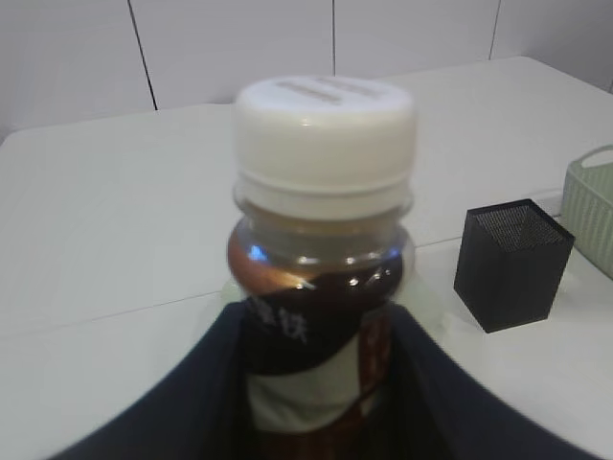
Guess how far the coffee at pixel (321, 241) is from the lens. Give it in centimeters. 8.0
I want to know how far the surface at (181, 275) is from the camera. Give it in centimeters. 59.9
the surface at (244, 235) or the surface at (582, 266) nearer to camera surface at (244, 235)
